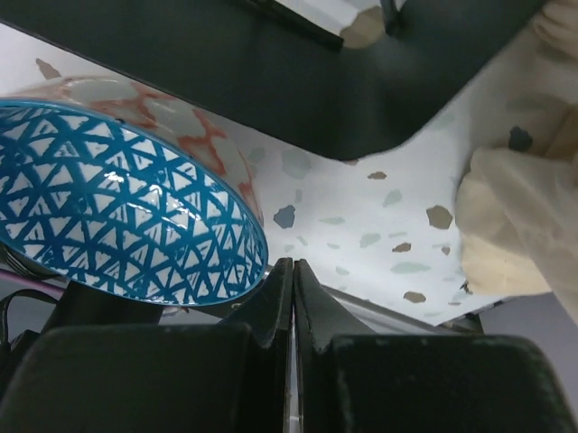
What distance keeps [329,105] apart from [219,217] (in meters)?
0.110

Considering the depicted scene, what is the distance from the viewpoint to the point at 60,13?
0.067m

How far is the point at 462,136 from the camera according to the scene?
0.150 metres

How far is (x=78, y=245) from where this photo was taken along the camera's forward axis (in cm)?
17.5

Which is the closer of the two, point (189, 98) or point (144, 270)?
point (189, 98)

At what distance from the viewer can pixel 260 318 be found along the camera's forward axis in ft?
0.274

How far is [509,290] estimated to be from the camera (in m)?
0.208

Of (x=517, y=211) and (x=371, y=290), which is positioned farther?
(x=371, y=290)

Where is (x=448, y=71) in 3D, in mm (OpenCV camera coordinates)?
(28, -27, 64)

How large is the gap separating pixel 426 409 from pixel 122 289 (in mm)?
189

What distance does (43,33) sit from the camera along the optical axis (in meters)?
0.063

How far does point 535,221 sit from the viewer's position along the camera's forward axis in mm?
100

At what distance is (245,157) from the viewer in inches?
6.85

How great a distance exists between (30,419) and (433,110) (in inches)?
2.74

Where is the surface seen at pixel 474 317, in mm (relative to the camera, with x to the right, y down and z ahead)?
(160, 86, 316)

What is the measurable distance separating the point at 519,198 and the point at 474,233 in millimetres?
79

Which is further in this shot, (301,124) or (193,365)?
(301,124)

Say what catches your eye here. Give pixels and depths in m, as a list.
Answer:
- blue-white patterned bowl (117, 216): 0.184 m
- reddish patterned bowl (194, 121): 0.113 m
- cream cloth (515, 216): 0.112 m
